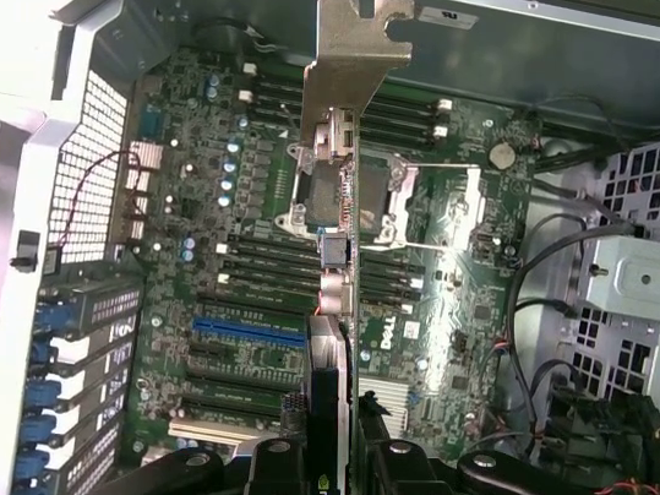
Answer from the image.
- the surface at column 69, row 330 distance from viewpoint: 10.1 inches
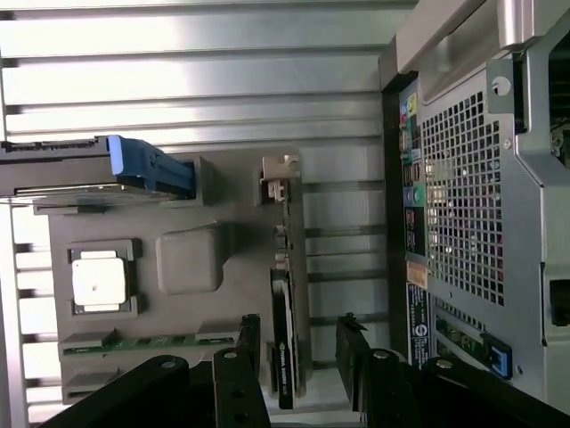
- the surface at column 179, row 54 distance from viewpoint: 12.0 inches
